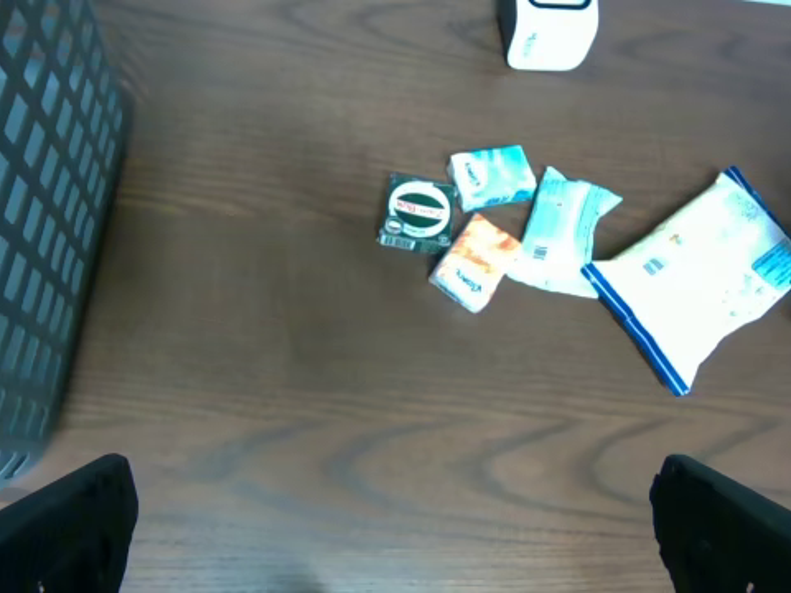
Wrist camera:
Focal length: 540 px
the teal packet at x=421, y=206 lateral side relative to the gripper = right
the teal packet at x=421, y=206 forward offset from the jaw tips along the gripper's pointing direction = 0.398 m
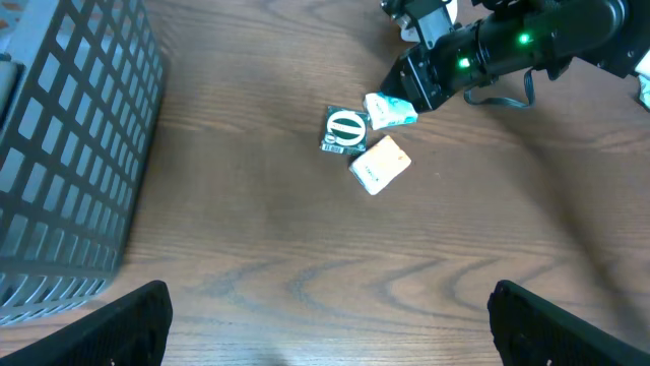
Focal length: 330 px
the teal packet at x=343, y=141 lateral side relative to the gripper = right
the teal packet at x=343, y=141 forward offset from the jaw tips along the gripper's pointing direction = 0.379 m
